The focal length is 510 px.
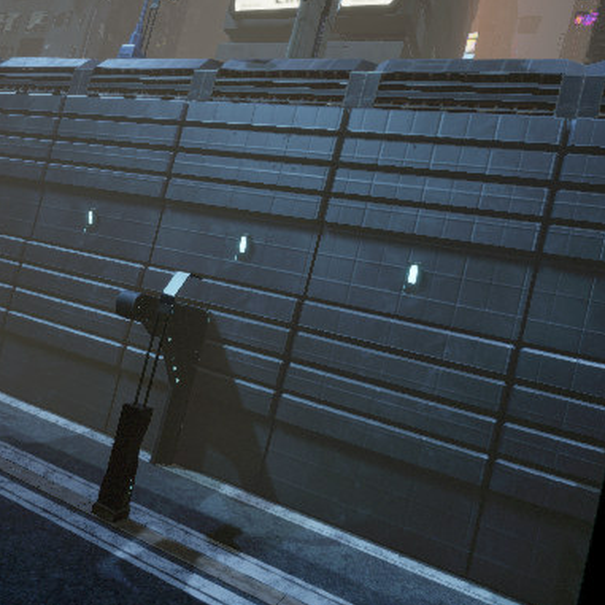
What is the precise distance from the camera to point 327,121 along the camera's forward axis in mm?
15659

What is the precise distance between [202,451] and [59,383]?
21.3 ft

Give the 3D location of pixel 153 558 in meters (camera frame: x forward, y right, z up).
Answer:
(9.70, -2.91, -4.97)

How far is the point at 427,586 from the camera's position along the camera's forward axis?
38.1ft

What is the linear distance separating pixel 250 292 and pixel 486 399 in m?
7.41

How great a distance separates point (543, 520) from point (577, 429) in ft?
7.60

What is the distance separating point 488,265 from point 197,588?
33.4 ft

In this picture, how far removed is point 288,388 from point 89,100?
13.7 metres

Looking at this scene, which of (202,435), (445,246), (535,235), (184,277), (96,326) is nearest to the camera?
(184,277)

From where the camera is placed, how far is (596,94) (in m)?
13.4

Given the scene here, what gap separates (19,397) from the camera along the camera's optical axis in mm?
19070

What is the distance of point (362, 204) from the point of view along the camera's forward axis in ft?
48.7

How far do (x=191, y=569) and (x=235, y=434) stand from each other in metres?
5.82

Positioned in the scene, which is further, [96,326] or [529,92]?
[96,326]

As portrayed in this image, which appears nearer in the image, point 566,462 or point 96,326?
point 566,462

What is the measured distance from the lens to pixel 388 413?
538 inches

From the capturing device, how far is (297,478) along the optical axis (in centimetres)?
1451

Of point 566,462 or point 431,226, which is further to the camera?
point 431,226

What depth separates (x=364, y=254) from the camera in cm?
1481

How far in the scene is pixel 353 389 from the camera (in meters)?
14.1

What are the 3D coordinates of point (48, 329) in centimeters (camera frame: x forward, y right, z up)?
(1855, -942, -101)

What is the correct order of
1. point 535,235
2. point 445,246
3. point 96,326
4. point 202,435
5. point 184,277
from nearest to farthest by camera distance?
point 184,277 < point 535,235 < point 445,246 < point 202,435 < point 96,326

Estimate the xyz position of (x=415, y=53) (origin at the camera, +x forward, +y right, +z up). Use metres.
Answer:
(31.28, 6.80, 15.09)
